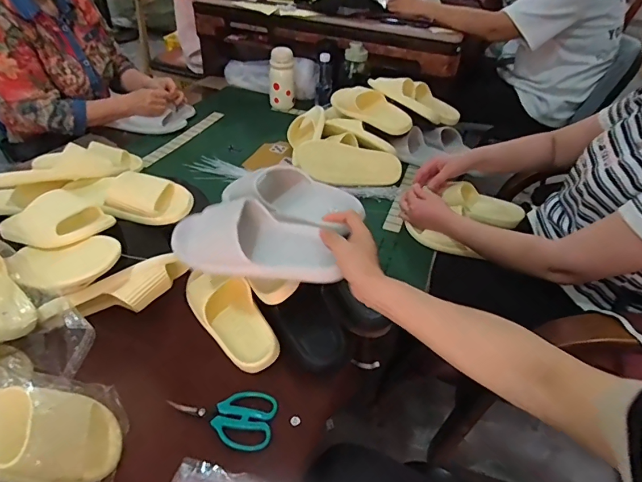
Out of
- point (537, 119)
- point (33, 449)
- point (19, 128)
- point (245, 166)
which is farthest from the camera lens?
point (537, 119)

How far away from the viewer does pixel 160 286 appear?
0.717 metres

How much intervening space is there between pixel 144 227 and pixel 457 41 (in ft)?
3.742

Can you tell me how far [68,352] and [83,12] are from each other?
121.9 cm

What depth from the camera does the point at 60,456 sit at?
1.658 ft

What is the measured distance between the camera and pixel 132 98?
1.265 metres

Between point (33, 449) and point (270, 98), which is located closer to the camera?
point (33, 449)

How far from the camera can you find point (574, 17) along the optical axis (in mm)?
1361

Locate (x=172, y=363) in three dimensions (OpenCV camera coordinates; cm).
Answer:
(-23.3, 19.2, 67.3)

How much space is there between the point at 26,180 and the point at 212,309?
49.1 centimetres

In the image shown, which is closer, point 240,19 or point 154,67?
point 240,19

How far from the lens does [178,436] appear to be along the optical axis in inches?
23.11

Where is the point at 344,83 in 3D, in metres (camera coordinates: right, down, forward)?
(0.080, -0.538, 1.463)

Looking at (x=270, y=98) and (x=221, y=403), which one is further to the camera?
(x=270, y=98)

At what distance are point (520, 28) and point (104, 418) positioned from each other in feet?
4.985

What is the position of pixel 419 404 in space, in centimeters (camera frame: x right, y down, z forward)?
(27.3, 45.6, 119.3)

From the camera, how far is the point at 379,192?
1091 mm

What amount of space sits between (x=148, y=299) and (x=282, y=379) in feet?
0.861

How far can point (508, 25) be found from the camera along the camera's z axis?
1.357 meters

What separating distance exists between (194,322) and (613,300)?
75.0 cm

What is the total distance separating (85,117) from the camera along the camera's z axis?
1.250m

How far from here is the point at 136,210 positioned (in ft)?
2.591

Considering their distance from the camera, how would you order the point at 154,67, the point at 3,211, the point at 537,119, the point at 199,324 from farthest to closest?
the point at 154,67
the point at 537,119
the point at 3,211
the point at 199,324
